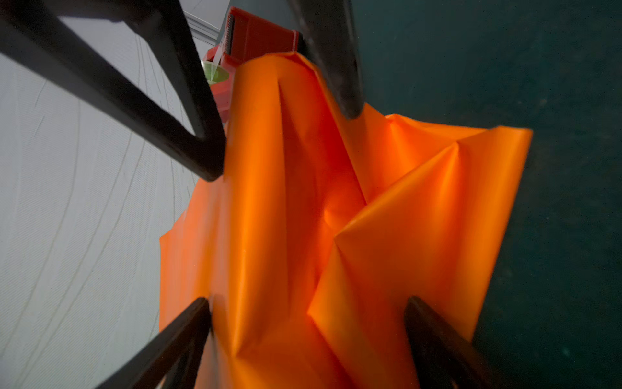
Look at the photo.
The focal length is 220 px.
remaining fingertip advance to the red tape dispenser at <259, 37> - 14.8 centimetres
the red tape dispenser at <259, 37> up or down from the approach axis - up
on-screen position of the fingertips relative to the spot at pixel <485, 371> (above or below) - above
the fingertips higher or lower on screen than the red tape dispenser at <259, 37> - lower
